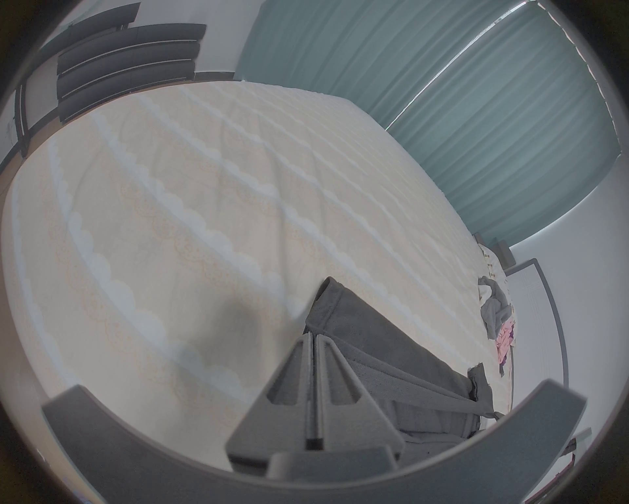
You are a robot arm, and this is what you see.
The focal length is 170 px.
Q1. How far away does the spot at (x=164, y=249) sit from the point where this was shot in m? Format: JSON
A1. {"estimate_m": 0.099}

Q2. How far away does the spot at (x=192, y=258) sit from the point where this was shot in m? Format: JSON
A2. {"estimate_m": 0.108}

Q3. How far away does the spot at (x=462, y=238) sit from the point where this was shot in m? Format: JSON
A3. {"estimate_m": 0.685}

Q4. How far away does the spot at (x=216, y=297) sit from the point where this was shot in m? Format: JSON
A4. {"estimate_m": 0.106}

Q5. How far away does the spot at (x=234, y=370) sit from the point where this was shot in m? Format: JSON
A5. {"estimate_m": 0.092}

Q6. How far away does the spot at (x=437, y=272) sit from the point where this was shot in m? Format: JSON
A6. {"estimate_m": 0.312}

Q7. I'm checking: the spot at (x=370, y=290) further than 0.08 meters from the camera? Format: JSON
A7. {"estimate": true}

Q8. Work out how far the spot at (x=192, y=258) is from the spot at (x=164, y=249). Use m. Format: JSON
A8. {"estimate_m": 0.023}

